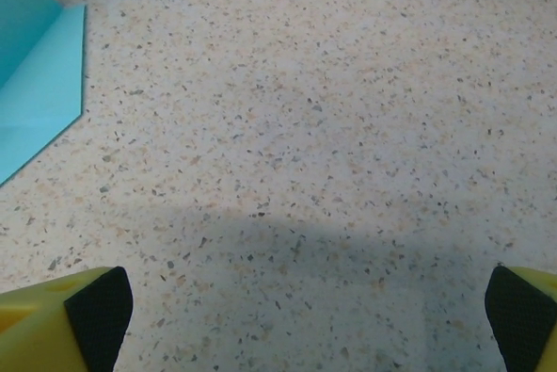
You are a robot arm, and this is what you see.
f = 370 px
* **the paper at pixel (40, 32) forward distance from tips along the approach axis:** 0.17m
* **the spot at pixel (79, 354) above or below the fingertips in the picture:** below
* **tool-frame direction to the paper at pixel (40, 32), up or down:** up
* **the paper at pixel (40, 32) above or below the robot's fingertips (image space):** above
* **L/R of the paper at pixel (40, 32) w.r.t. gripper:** left
